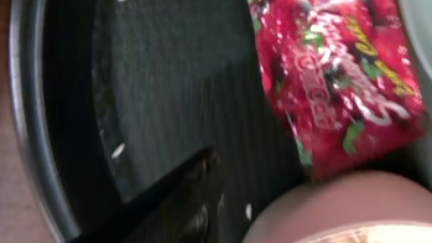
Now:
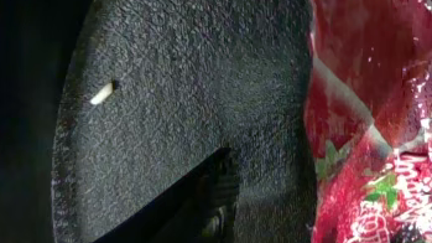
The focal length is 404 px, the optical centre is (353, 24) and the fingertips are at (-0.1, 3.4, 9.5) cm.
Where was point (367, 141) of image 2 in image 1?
out of view
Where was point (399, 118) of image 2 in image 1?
out of view
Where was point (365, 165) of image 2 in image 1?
[295, 16]
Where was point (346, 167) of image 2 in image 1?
[276, 8]
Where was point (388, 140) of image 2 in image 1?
[309, 0]
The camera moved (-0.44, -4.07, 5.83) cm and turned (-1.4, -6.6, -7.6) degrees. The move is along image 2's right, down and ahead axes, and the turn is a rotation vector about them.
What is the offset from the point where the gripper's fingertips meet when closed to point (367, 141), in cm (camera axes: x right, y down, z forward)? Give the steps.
Same point in image 1: out of view, so can't triangulate
Depth by eye ≈ 8.0 cm
Right of the camera = (x - centre x) × depth / focal length = (367 - 353) × 8.0 / 404 = 0.3 cm
Down from the camera = (y - centre y) × depth / focal length = (141 - 24) × 8.0 / 404 = 2.3 cm
From the fingertips = (right, down, depth) - fingertips = (0.3, 2.3, 8.0) - (-0.1, 3.4, 9.5) = (0.4, -1.1, -1.5) cm
If I closed now, would that point be between the fingertips? maybe
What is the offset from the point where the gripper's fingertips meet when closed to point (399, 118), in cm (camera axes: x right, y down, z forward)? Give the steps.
Same point in image 1: out of view, so can't triangulate
Depth by eye ≈ 7.8 cm
Right of the camera = (x - centre x) × depth / focal length = (399 - 353) × 7.8 / 404 = 0.9 cm
Down from the camera = (y - centre y) × depth / focal length = (118 - 24) × 7.8 / 404 = 1.8 cm
From the fingertips = (right, down, depth) - fingertips = (0.9, 1.8, 7.8) - (-0.1, 3.4, 9.5) = (1.0, -1.6, -1.7) cm
If I closed now, would that point be between the fingertips? no
